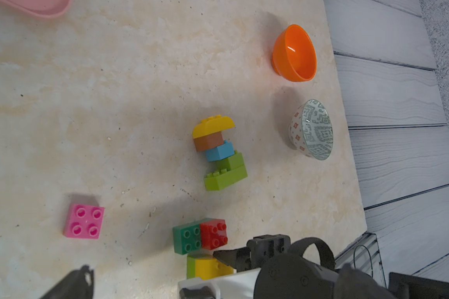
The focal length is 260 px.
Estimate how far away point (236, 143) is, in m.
0.451
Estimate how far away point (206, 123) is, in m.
0.379
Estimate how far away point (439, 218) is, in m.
0.630
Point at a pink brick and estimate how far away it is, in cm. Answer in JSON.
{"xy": [86, 216], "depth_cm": 27.5}
